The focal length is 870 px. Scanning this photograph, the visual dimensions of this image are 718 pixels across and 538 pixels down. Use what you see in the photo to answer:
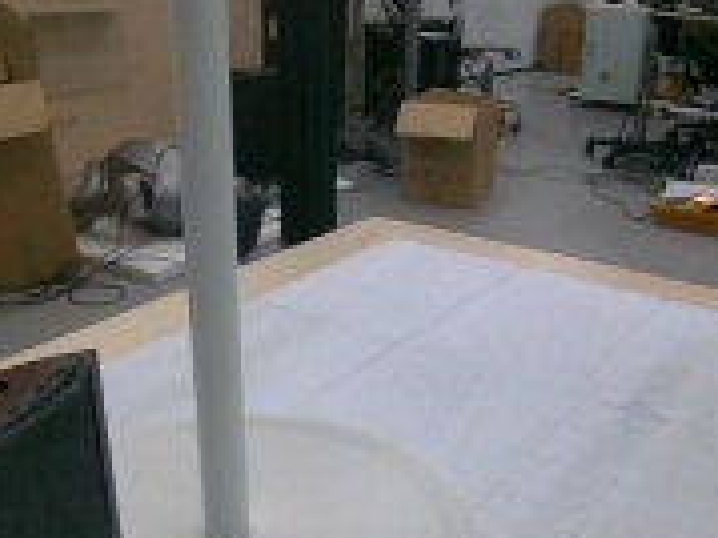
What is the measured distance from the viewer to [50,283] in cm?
248.1

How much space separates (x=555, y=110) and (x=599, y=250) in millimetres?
2576

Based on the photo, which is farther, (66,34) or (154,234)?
(66,34)

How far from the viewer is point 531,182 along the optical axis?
364.9 cm

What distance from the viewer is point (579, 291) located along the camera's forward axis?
2.242 feet

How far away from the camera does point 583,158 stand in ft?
13.311

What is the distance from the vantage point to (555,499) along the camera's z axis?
41.1 cm

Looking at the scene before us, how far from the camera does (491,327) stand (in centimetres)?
61.0

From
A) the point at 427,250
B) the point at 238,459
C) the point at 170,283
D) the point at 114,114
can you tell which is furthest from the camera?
the point at 114,114

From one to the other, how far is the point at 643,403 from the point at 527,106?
4.915 m

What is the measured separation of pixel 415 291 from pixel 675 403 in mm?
234

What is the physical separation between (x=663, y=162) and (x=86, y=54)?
2.396 meters

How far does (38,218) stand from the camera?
2.390 meters

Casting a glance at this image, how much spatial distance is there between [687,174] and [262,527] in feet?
11.287

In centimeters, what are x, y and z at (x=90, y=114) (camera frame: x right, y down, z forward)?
(-91.2, -52.4, 312.4)

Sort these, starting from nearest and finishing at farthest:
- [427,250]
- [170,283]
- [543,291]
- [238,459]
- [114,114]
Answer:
1. [238,459]
2. [543,291]
3. [427,250]
4. [170,283]
5. [114,114]

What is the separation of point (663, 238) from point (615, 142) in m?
1.133

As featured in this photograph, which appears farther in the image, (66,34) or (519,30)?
(519,30)

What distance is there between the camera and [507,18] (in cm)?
544.0

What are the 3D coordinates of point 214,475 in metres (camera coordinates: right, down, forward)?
(-0.058, 0.084, 0.351)

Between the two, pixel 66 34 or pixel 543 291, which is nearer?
pixel 543 291

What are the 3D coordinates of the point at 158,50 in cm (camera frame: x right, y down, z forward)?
(-71.6, -78.6, 329.7)

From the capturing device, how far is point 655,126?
470.0cm
